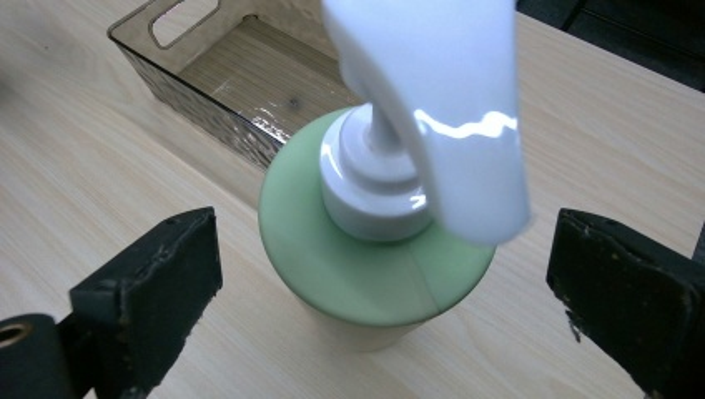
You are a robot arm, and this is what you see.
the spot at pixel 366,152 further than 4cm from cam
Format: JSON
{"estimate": true}
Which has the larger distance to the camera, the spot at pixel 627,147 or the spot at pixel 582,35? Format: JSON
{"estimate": "spot at pixel 582,35"}
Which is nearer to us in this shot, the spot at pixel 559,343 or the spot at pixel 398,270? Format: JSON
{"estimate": "spot at pixel 398,270"}
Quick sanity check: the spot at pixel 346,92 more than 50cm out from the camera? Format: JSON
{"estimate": false}
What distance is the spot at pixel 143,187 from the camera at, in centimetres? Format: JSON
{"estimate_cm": 32.4}
